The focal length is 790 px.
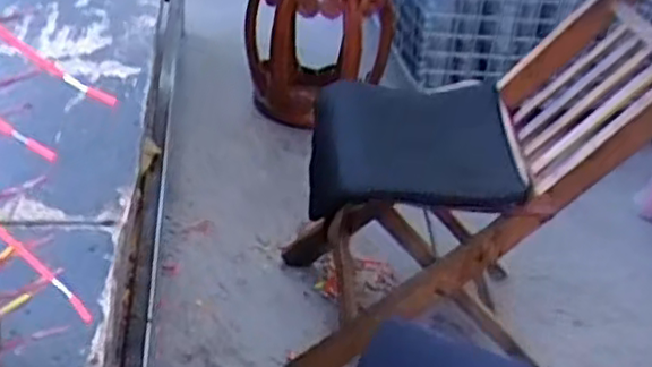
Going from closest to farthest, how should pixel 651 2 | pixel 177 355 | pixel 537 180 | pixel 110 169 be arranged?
1. pixel 110 169
2. pixel 537 180
3. pixel 177 355
4. pixel 651 2

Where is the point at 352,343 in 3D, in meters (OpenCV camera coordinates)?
(0.040, 0.239, 1.186)

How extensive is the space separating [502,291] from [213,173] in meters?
0.672

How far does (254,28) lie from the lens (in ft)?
6.097

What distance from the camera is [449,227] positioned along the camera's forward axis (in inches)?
46.45

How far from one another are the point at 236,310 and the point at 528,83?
61.9cm

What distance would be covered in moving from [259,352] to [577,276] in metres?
0.627

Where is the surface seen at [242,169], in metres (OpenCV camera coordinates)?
(-0.183, -0.031, 1.744)

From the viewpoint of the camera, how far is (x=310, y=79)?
6.870 feet

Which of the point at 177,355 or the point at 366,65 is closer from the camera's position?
the point at 177,355

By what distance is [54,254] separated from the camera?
575 mm

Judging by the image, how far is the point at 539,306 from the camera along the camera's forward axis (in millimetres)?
1414

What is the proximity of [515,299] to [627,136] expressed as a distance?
469 millimetres

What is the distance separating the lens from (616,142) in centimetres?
104.6

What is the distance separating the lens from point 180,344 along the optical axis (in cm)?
126.6

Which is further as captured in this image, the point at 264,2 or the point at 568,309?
the point at 264,2

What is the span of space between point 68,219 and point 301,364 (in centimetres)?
65.6

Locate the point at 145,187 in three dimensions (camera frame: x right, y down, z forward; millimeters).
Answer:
(-312, 7, 1378)

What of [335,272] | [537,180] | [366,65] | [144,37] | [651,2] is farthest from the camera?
[366,65]

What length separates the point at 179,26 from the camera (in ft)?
7.426

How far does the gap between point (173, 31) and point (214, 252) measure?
990 mm

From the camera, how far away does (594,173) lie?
106.6cm

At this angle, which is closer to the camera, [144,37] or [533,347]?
[144,37]
